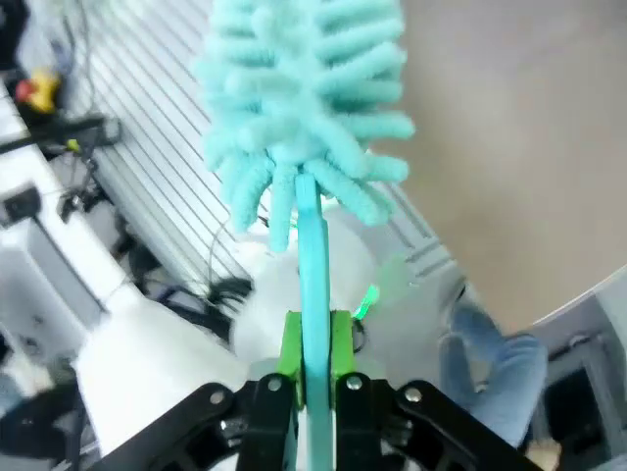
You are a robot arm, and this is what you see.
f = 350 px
### Is pixel (446, 92) nearer the camera than pixel (39, 66) is? (Y/N)
Y

### I need the actual distance from pixel (39, 66) to pixel (600, 96), not the on-screen one. Tell me briefly.
1043 mm

### Verify: pixel (480, 452) has smaller depth from the camera than pixel (600, 96). (Y/N)
Y

### how far is pixel (480, 452) from pixel (515, 204) in real life
Tell me briefly.
Best guess: 304 mm.

### I'd like the distance from the camera to pixel (59, 60). Tell me briefly.
Roughly 568 mm from the viewpoint.

### Let me check the distance from pixel (108, 129) to pixel (59, 60). Tell me briefly.
Just about 256 mm.

